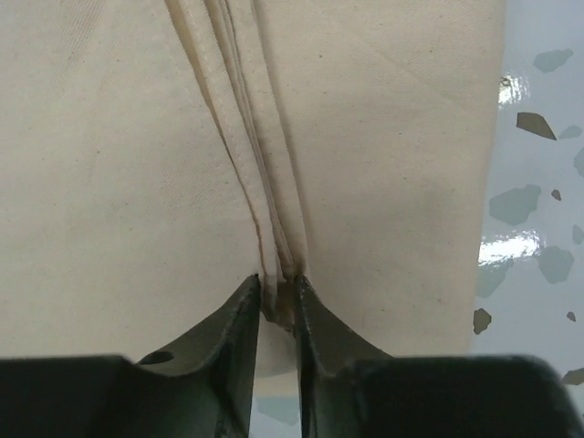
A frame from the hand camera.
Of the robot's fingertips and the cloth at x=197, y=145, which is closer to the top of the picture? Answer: the cloth at x=197, y=145
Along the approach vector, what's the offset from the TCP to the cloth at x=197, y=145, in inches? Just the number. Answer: 1.3
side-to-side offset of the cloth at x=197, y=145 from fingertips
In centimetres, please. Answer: 3.0 to the left
